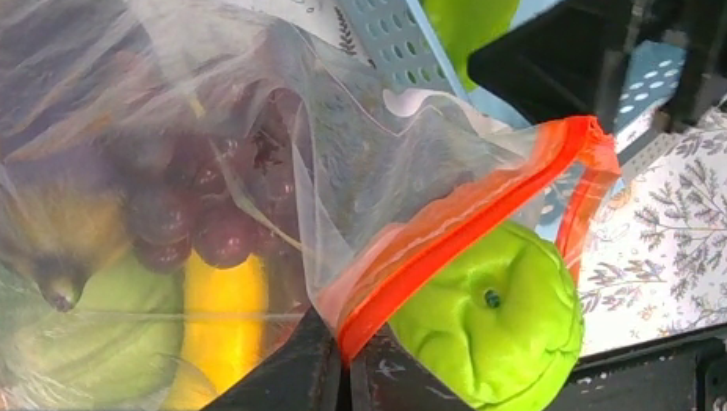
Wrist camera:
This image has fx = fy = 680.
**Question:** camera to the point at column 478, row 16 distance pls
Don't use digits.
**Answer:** Thirty-six centimetres.

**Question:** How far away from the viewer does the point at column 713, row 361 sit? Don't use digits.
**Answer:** Fifty-one centimetres.

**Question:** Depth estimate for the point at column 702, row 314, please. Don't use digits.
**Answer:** Fifty-two centimetres.

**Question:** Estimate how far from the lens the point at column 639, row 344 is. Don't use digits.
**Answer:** Forty-nine centimetres.

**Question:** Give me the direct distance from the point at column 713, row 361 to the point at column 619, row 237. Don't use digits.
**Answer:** Fourteen centimetres.

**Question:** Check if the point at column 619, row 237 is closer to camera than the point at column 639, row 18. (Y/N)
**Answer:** N.

